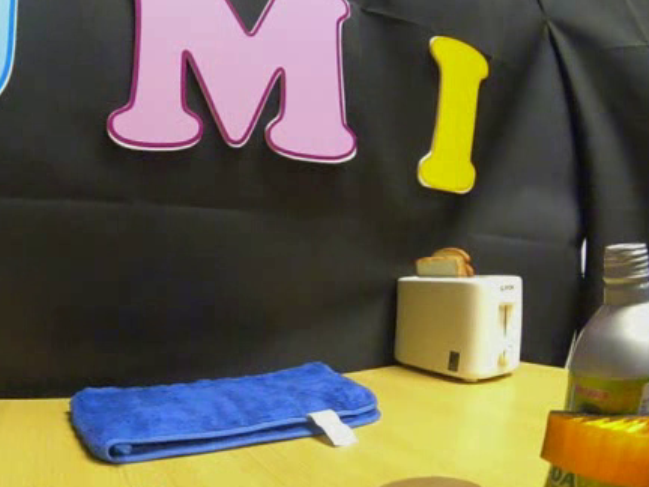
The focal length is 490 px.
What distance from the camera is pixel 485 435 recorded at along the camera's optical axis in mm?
480

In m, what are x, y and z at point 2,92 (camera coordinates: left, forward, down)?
(0.342, 0.439, -0.208)

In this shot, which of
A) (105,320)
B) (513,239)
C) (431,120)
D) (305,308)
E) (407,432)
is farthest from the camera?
(513,239)

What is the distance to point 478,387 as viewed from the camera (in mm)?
708

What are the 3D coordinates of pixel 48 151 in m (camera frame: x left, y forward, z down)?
(0.306, 0.486, -0.128)

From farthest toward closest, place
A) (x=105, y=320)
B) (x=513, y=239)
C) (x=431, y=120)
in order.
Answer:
1. (x=513, y=239)
2. (x=431, y=120)
3. (x=105, y=320)

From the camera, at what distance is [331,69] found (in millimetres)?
704

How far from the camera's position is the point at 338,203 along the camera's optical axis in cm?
75.5

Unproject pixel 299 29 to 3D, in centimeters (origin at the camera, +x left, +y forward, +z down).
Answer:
(0.5, 66.4, -35.3)

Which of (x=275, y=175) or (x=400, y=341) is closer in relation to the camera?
(x=275, y=175)

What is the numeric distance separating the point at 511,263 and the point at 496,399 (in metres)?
0.451

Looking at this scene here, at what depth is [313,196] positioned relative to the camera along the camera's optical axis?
724 mm

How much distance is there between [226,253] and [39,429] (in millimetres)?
351

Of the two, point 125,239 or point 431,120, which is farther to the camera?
point 431,120

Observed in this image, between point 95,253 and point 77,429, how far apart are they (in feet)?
0.795

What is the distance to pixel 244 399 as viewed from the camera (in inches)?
21.14

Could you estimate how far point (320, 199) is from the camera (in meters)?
0.733

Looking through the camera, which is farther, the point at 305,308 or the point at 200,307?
the point at 305,308

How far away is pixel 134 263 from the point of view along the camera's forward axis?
573 mm

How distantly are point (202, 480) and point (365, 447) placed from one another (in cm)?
17.7

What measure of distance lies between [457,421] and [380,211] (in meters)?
0.404

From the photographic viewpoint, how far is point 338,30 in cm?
70.7

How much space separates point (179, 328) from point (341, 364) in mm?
321
